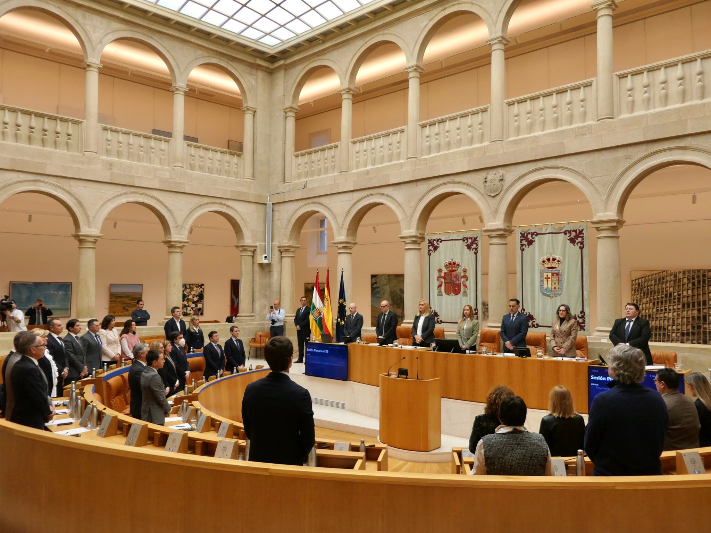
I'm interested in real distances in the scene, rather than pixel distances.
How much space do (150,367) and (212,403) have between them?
2.50 meters

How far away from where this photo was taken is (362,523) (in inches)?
97.9

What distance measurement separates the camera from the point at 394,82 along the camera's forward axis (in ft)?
54.2

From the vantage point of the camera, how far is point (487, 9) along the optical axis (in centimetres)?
1126

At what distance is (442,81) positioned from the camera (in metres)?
15.9

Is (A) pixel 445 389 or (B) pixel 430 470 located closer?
(B) pixel 430 470

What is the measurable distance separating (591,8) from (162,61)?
1137cm

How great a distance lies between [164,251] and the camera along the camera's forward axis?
59.8 feet

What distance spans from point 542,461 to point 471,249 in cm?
901

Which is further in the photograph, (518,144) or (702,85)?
(518,144)

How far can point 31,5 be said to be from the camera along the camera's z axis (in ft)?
37.4

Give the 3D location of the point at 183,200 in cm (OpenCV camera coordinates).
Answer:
(-443, -170, 1395)

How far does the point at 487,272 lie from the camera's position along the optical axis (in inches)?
586

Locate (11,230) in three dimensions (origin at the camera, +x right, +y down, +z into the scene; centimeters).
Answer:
(-957, -99, 1506)

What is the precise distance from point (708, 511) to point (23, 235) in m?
17.0

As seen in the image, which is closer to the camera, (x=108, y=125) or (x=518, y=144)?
(x=518, y=144)

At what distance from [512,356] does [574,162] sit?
4.07 meters

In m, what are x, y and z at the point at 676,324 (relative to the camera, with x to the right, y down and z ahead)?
(7.17, 1.31, 12.10)

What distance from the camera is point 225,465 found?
265cm

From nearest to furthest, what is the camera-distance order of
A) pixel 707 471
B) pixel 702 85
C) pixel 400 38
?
pixel 707 471 → pixel 702 85 → pixel 400 38

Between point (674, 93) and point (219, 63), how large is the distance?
10.9 metres

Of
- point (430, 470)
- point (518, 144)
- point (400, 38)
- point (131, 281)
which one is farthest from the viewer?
point (131, 281)

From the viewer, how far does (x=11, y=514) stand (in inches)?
129
